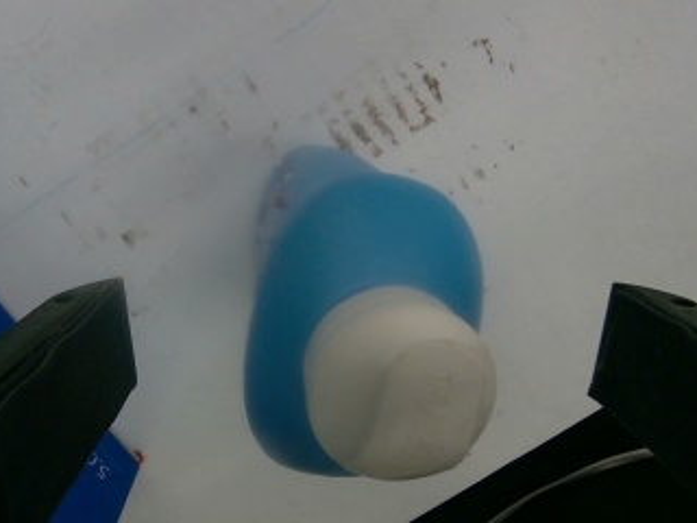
Is there a bottle in this image? True or false?
Answer:
true
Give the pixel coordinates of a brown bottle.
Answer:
No brown bottle in view, so I can't say.
